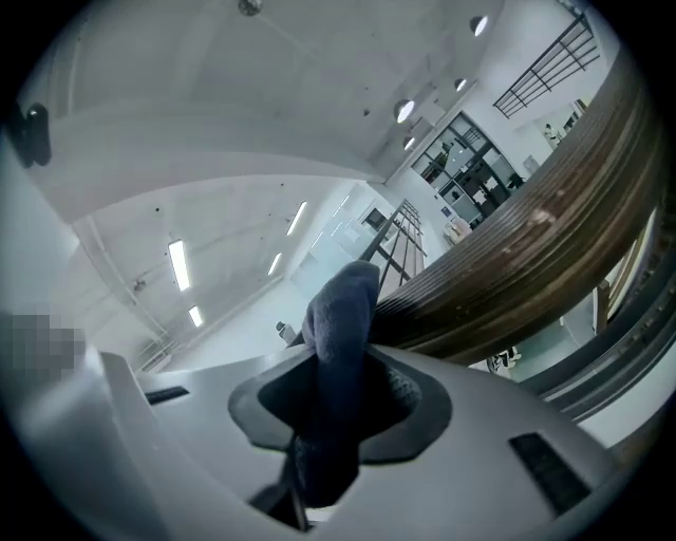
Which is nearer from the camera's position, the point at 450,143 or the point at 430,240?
the point at 430,240

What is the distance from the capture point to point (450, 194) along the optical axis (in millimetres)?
6280

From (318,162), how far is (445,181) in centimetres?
719.0

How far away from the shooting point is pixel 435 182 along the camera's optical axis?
6365mm

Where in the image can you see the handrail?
(528,263)

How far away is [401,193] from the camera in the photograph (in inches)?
275.41

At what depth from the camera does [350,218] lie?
540.8cm

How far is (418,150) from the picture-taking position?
5678 millimetres

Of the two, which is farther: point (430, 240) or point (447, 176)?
point (447, 176)

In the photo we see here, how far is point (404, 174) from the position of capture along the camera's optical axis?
6672 millimetres

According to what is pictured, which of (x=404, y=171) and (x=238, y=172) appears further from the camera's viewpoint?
(x=404, y=171)

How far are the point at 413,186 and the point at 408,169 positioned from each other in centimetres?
84.5

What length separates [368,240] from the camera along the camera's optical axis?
17.619ft

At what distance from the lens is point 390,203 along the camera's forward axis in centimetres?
466.6

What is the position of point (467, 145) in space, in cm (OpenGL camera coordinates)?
(588.1, 550.0, -503.5)

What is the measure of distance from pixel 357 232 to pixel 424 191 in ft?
14.015

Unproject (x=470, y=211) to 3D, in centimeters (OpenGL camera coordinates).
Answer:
(624.3, 254.9, -607.9)

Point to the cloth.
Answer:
(337, 360)

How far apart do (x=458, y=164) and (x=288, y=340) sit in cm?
979.6
